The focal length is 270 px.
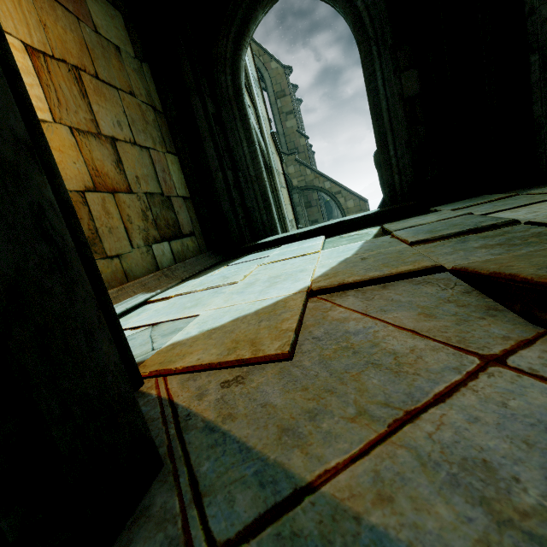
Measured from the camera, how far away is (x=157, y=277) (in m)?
3.63

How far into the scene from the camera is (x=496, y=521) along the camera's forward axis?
0.43m

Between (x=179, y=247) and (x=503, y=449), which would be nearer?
(x=503, y=449)

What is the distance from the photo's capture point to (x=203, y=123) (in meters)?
4.98

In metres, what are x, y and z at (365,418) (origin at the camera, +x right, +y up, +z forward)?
(0.23, -0.37, 0.70)

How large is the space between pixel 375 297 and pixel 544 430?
3.07 feet

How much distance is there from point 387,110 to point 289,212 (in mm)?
6302

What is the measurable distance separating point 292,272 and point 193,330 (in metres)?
1.15

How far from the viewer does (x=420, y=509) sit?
47 centimetres

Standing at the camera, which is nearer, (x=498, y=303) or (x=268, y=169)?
(x=498, y=303)

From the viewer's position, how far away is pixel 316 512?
0.51 m

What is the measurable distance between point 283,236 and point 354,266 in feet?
10.5

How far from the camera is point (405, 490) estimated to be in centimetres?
51

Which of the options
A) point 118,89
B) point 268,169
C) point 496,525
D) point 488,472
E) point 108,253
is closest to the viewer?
point 496,525

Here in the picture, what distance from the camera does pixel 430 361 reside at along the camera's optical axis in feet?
2.78

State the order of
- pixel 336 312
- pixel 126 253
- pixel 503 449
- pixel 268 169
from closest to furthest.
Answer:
pixel 503 449 < pixel 336 312 < pixel 126 253 < pixel 268 169

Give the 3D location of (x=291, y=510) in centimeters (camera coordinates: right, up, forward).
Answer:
(4, -46, 53)

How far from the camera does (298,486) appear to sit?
571 mm

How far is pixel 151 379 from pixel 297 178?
24517 mm

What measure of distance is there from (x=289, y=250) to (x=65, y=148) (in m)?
2.86

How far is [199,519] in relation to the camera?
561mm

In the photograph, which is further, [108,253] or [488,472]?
[108,253]

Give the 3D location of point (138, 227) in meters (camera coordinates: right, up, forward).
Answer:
(-1.81, 0.61, 3.66)
